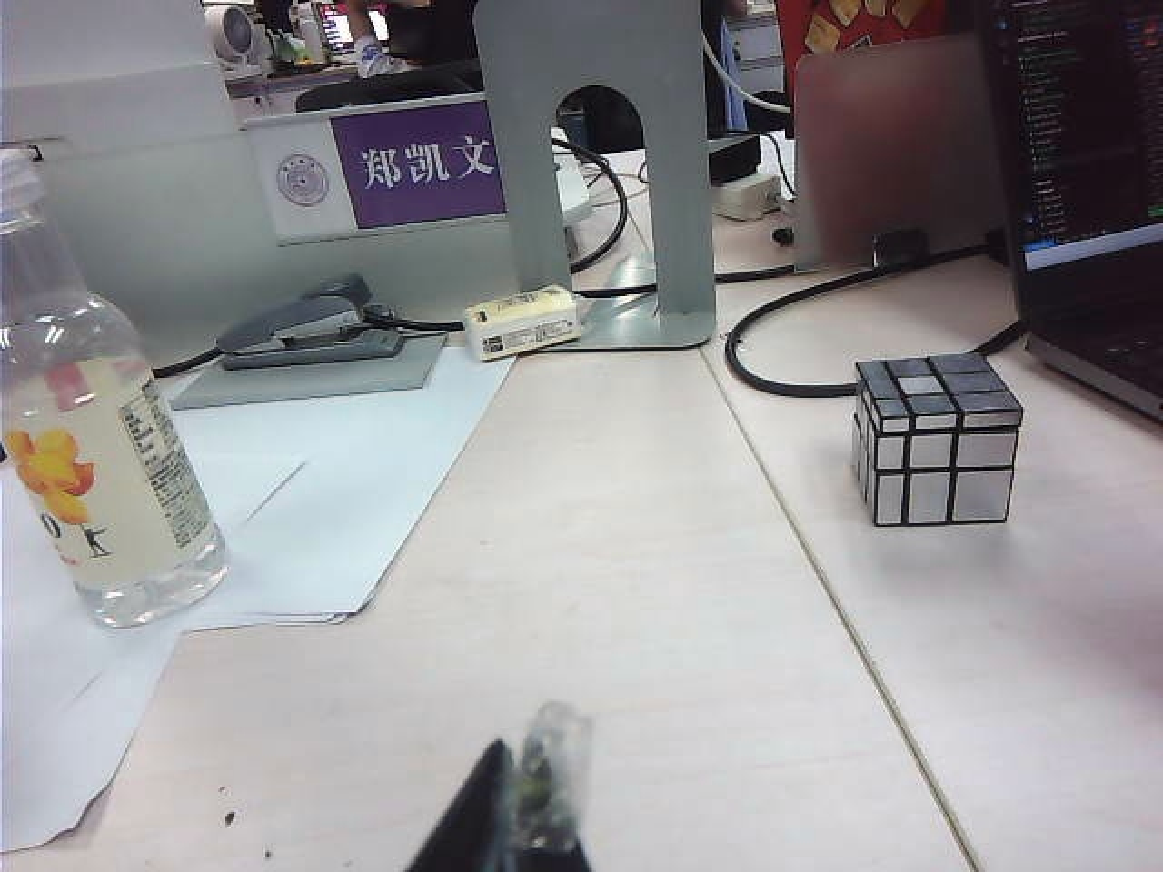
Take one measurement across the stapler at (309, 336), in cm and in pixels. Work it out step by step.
Real span ~ 4.9 cm
Edge pixels: (306, 296), (312, 362)
Span in the image = sqrt((312 - 306)**2 + (362 - 296)**2) = 66 px
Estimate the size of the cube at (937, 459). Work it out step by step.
Real span ~ 7.9 cm
Edge pixels: (937, 356), (937, 524)
Span in the image = 524 - 356 = 168 px
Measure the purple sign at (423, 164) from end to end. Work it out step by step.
Real span ~ 10.9 cm
Edge pixels: (344, 174), (494, 156)
Span in the image = sqrt((494 - 344)**2 + (174 - 156)**2) = 151 px
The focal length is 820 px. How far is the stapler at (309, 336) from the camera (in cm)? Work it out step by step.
Depth = focal length * real span / span in the image = 820 * 4.9 / 66 = 60.9 cm
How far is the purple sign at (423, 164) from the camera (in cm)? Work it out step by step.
Depth = focal length * real span / span in the image = 820 * 10.9 / 151 = 59.2 cm
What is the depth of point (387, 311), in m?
0.641
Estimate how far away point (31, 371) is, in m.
0.322
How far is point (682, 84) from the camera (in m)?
0.542
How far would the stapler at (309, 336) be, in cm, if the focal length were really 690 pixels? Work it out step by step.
Depth = focal length * real span / span in the image = 690 * 4.9 / 66 = 51.2 cm
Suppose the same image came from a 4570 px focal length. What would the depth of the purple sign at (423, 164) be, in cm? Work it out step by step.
Depth = focal length * real span / span in the image = 4570 * 10.9 / 151 = 329.9 cm
